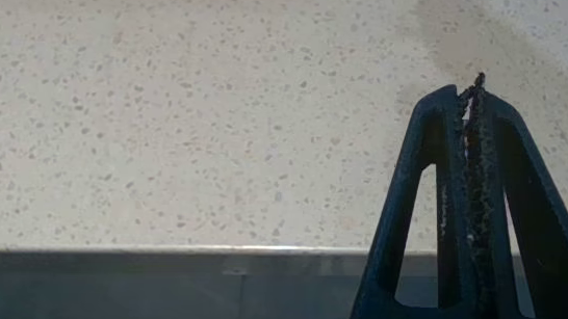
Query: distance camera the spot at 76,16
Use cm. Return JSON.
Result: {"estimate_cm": 40.5}
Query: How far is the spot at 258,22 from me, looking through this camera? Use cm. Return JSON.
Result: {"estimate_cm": 39.6}
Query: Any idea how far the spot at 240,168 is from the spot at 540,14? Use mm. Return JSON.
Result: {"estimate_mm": 202}
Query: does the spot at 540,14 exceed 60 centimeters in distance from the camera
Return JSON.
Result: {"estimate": false}
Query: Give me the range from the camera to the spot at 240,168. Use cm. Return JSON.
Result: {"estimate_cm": 35.5}
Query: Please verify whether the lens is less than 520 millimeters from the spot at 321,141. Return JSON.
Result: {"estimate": true}
